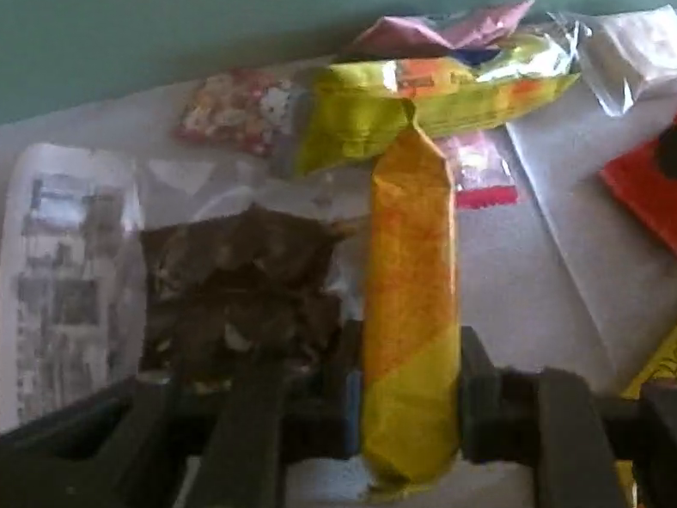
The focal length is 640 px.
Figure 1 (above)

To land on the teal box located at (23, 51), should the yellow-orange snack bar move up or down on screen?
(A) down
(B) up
B

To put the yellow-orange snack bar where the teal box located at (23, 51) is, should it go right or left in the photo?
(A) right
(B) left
B

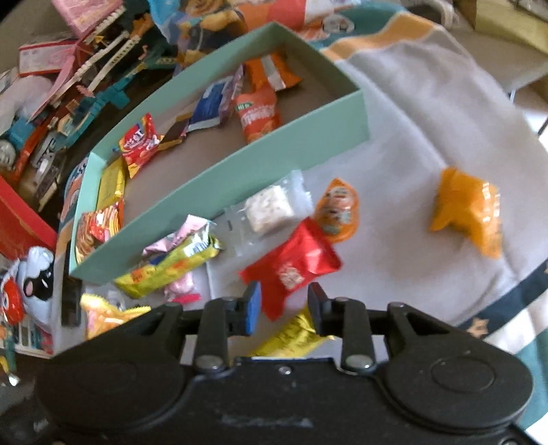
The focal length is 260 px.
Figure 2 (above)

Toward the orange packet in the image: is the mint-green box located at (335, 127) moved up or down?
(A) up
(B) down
B

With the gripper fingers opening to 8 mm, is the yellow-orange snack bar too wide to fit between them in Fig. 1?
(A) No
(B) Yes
B

